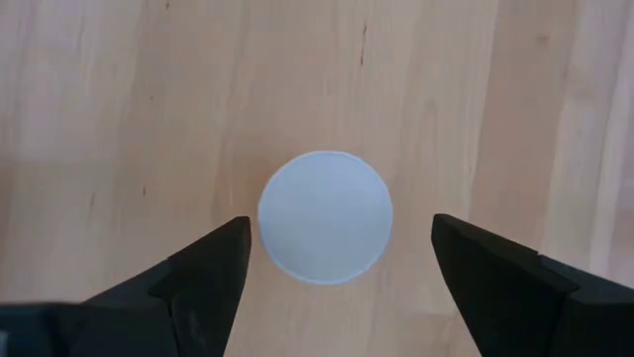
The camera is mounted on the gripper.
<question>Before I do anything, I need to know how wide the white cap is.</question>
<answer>Something like 44 mm.</answer>
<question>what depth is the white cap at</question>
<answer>Somewhere near 107 mm.</answer>
